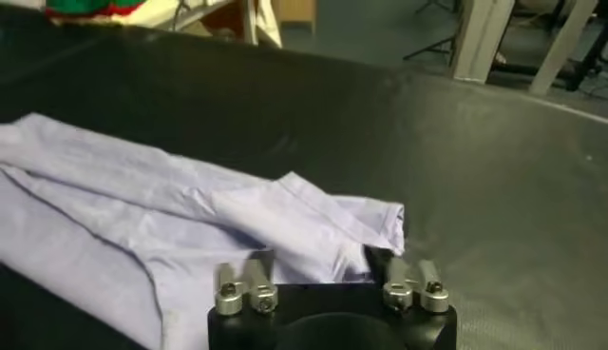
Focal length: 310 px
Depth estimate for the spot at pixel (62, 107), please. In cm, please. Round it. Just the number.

52

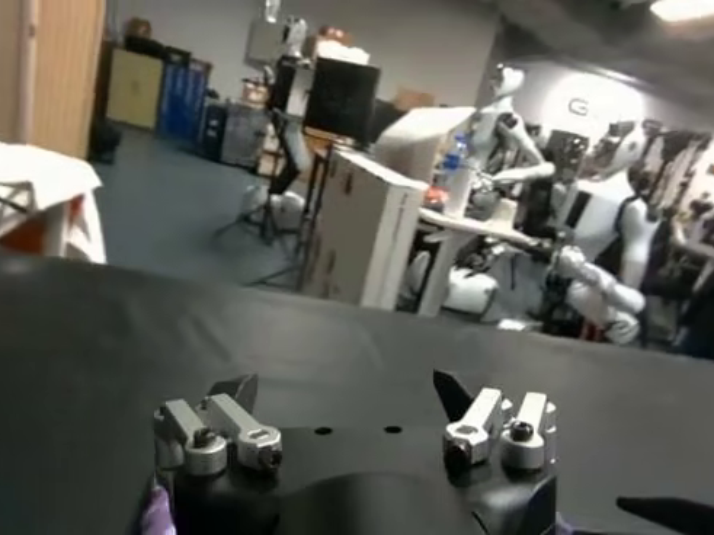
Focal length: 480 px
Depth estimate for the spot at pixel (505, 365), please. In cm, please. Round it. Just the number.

60

